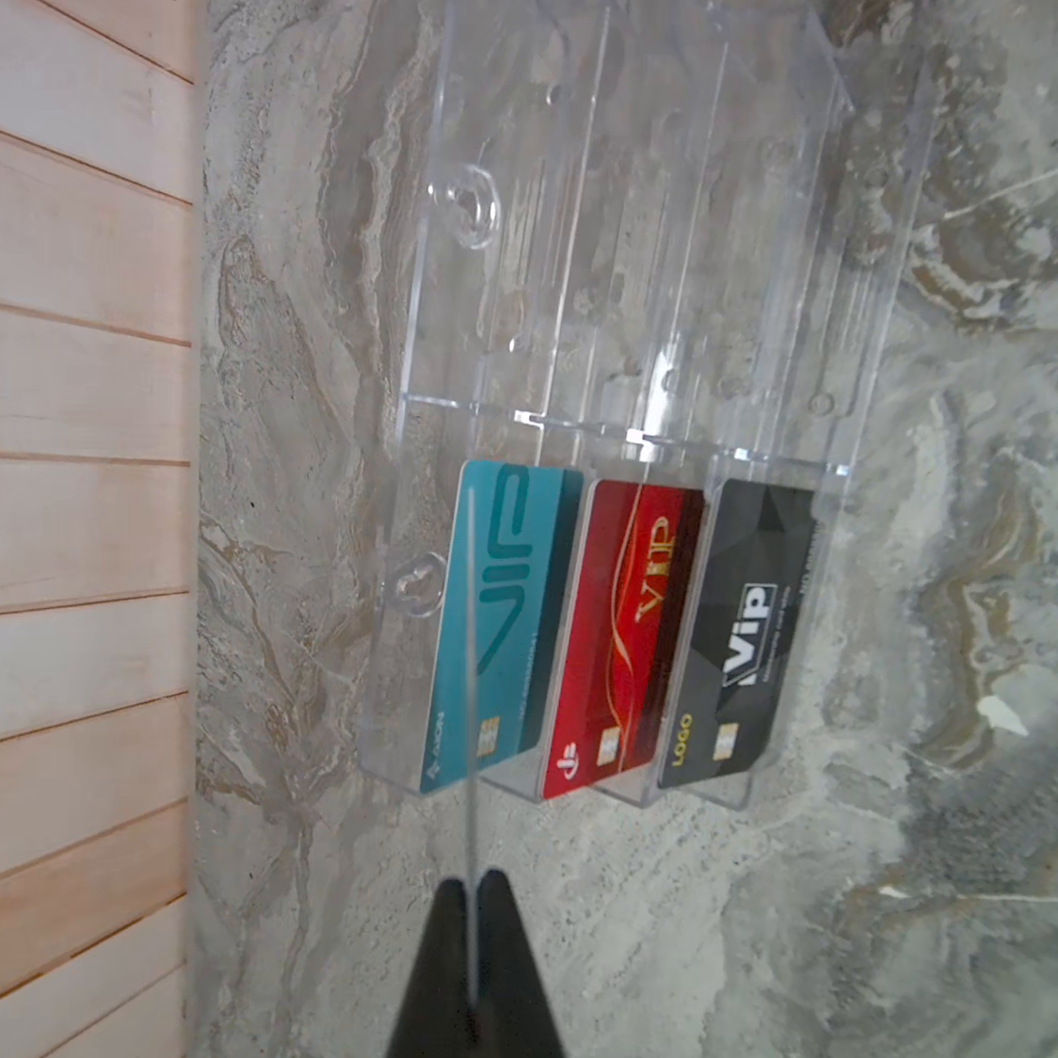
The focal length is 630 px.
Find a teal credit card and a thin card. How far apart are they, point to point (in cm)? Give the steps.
Teal credit card: pixel (530, 499), depth: about 17.6 cm
Thin card: pixel (762, 535), depth: about 18.2 cm
Difference in the image plane: about 6.8 cm
Depth difference = 18.2 - 17.6 = 0.6 cm
Straight-line distance = sqrt(difference in the image plane^2 + depth difference^2) = sqrt(6.8^2 + 0.6^2) = 6.8 cm
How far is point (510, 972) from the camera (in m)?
0.072
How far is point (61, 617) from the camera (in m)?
0.357
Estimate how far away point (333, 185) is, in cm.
29.9
